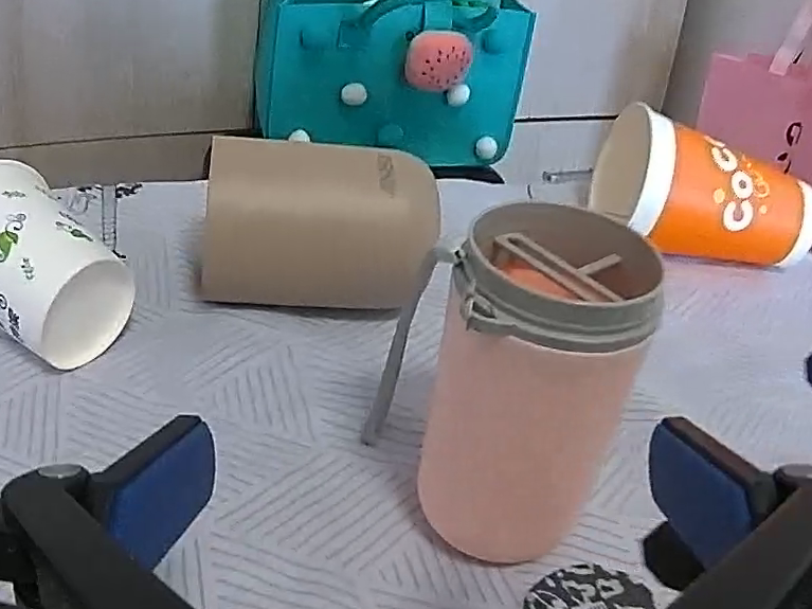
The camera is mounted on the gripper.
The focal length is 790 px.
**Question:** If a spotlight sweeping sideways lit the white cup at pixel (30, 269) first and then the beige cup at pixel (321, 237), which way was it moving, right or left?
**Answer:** right

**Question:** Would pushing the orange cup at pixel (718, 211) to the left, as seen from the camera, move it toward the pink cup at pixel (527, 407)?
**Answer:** yes

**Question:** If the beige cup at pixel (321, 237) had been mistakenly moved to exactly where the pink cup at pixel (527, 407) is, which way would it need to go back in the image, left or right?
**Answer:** left

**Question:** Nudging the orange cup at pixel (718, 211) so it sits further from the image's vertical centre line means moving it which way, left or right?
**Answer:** right

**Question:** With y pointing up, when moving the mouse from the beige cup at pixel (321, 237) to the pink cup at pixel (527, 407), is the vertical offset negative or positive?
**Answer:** negative

